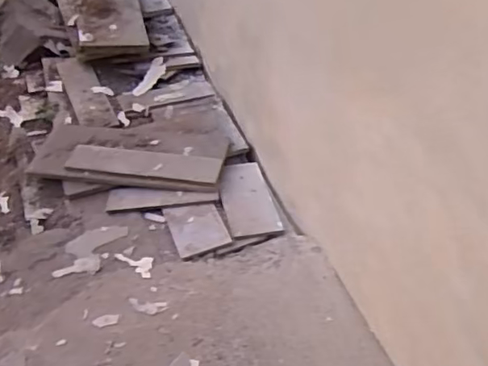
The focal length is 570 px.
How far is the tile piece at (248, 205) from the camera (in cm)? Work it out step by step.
Edge pixels: (238, 164), (259, 235)
Real size ≈ 13.0 cm
Size in the image = √((259 - 238)² + (235 - 164)²) = 74 px
Distance = focal length × real size / size in the image = 570 × 13.0 / 74 = 100.1 cm
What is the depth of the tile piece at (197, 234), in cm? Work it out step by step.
Edge pixels: (171, 235), (222, 218)
Real size ≈ 8.9 cm
Size in the image = √((222 - 171)² + (235 - 218)²) = 54 px
Distance = focal length × real size / size in the image = 570 × 8.9 / 54 = 93.9 cm
